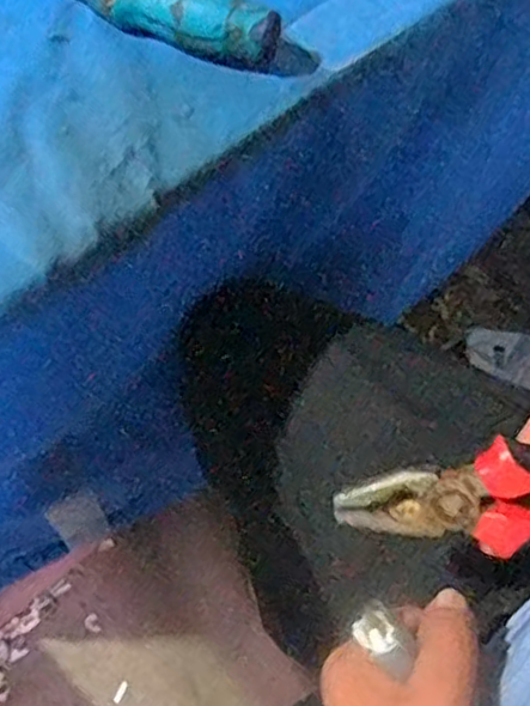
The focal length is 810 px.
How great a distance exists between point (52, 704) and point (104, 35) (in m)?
0.71

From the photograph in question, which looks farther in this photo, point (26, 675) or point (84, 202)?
point (26, 675)

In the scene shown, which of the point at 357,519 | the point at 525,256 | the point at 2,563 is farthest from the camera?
the point at 525,256

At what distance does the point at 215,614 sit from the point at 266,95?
64.0cm

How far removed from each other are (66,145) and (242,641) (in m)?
0.65

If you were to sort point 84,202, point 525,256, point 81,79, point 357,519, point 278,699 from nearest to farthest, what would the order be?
point 357,519 → point 84,202 → point 81,79 → point 278,699 → point 525,256

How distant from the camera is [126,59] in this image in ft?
1.41

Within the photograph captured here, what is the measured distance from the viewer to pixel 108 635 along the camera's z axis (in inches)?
35.29

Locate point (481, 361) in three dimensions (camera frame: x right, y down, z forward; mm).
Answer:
(282, 12, 1057)

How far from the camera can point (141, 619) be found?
2.966ft

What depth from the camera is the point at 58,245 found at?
37.5cm

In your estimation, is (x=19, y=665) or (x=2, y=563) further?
(x=19, y=665)

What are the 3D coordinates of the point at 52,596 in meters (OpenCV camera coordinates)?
(-0.241, 0.275, 0.909)

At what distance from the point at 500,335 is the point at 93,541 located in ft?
1.89

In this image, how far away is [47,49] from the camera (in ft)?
1.41

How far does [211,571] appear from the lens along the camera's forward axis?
2.976 feet

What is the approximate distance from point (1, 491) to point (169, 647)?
0.31 m

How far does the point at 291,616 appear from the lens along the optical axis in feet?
2.56

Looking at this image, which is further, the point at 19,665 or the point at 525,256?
the point at 525,256

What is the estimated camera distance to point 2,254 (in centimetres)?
36.9

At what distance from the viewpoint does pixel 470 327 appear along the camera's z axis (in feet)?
3.54

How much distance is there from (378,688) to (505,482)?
98 mm

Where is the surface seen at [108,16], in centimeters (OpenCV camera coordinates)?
(-8.3, -17.7, 43.5)
